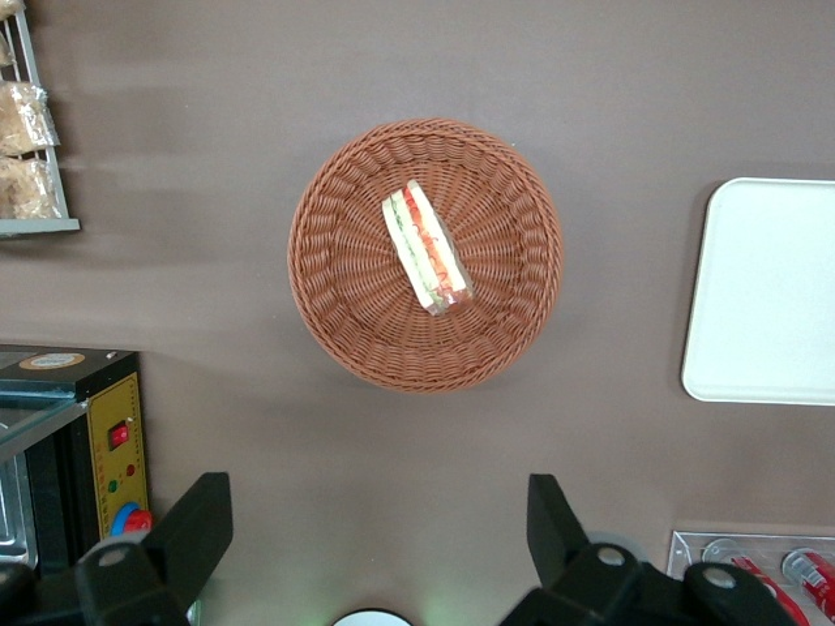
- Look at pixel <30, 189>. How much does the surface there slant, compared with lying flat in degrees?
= 22
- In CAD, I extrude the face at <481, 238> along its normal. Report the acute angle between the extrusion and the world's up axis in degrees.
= 1
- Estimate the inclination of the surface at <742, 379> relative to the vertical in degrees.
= 88
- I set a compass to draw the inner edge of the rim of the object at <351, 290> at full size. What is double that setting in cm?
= 27.5
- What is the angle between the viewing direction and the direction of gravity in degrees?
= 12
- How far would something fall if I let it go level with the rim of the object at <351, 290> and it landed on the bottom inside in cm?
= 4.6
